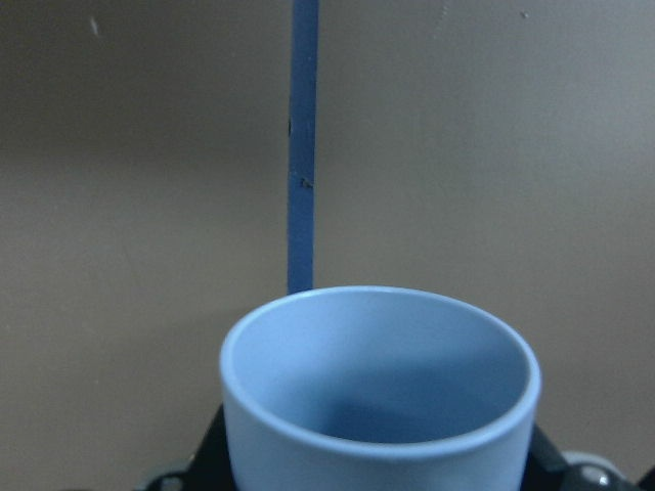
Looking through the camera, the surface at (x=563, y=174) is about 20.8 cm away.
The scene depth at the surface at (x=506, y=313) is 20.4 cm.
The z-distance from the camera to the surface at (x=319, y=46) is 18.4 cm.
